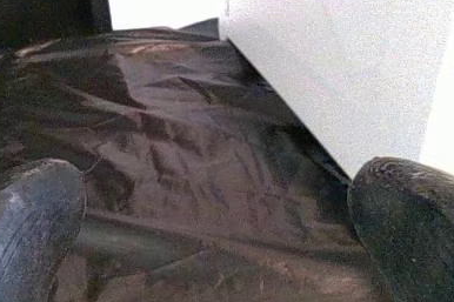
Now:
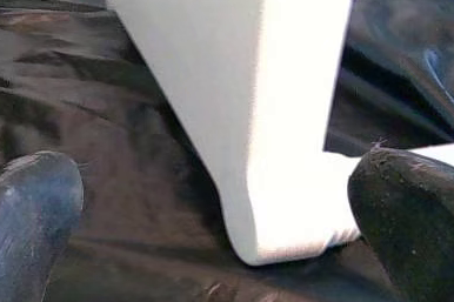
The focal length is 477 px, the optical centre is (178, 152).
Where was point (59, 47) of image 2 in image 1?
[182, 73]
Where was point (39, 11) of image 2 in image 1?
[158, 40]
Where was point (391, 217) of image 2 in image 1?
on the gripper
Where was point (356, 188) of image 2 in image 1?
on the gripper
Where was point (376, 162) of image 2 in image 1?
on the gripper
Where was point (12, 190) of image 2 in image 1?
on the gripper
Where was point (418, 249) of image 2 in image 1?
on the gripper
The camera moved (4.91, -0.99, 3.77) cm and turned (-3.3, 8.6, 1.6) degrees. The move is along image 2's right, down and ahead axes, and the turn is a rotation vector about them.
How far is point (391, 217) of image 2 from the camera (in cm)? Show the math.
Same point in image 1: it moves with the camera, so can't triangulate
Depth by eye ≈ 8.6 cm
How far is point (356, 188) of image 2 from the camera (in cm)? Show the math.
Same point in image 1: it moves with the camera, so can't triangulate
Depth by eye ≈ 10.0 cm
